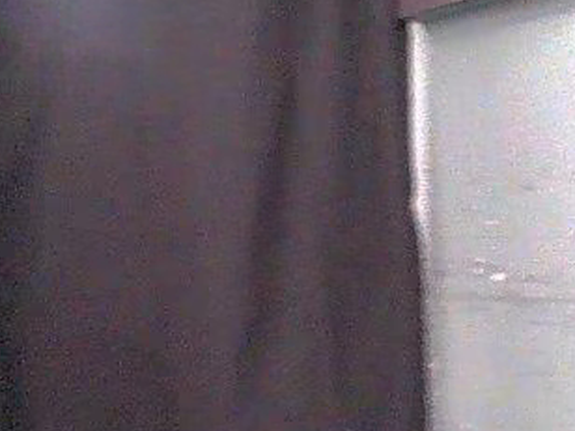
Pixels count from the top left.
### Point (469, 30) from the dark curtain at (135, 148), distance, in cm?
38.3 cm

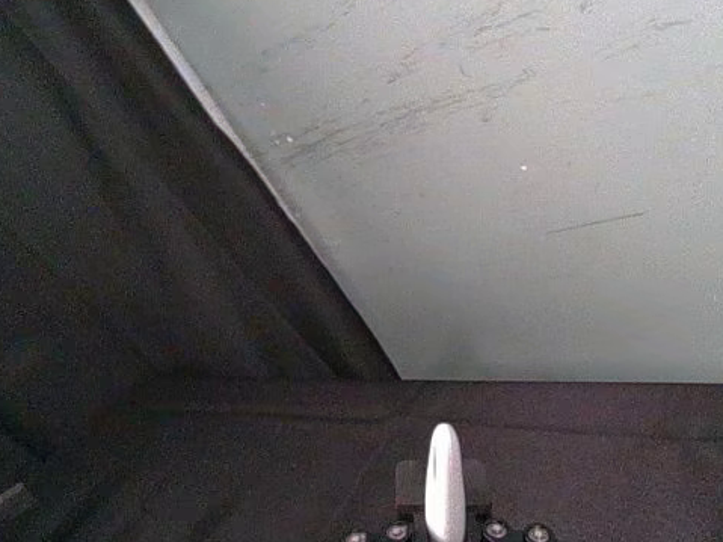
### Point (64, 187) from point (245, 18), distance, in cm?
34.1 cm

